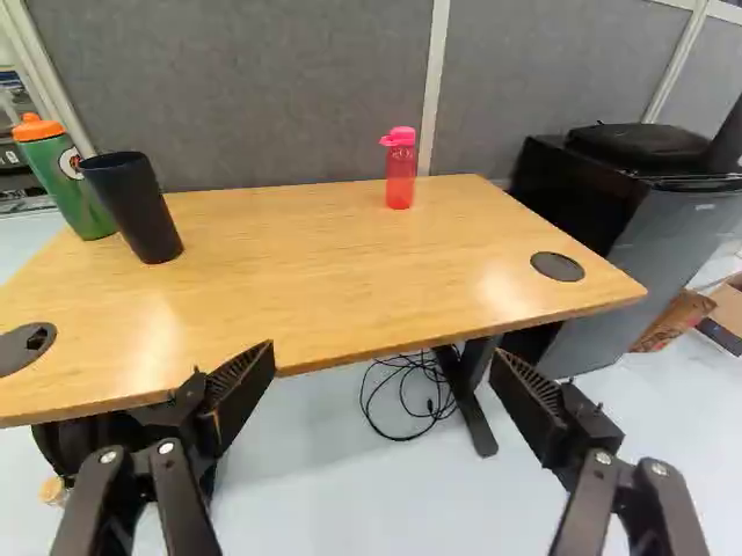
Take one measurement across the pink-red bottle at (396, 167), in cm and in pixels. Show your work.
Actual span: about 6.8 cm
Endpoints: (386, 167), (415, 167)
Apparent span = 415 - 386 = 29 px
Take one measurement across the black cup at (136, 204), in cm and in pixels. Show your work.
Actual span: about 8.3 cm
Endpoints: (112, 217), (160, 193)
Apparent span = sqrt((160 - 112)^2 + (217 - 193)^2) = 54 px
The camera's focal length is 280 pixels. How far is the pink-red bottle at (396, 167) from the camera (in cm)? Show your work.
Distance from the camera = focal length * actual span / apparent span = 280 * 6.8 / 29 = 65.7 cm
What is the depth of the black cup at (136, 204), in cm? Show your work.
Distance from the camera = focal length * actual span / apparent span = 280 * 8.3 / 54 = 43.0 cm
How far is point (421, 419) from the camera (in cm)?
95.5
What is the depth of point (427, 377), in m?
1.078
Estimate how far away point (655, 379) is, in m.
1.133
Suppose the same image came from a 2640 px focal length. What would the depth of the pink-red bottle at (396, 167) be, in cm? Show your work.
Distance from the camera = focal length * actual span / apparent span = 2640 * 6.8 / 29 = 619.0 cm
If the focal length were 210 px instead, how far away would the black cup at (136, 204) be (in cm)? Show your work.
Distance from the camera = focal length * actual span / apparent span = 210 * 8.3 / 54 = 32.3 cm
